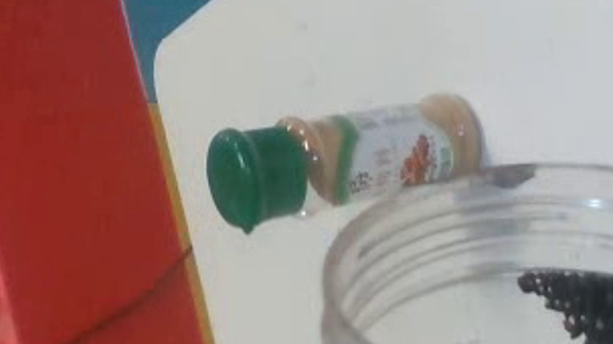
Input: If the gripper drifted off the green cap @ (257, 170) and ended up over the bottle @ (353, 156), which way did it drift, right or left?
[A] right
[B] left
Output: A
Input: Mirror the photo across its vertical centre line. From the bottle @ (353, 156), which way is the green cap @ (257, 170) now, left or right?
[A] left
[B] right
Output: B
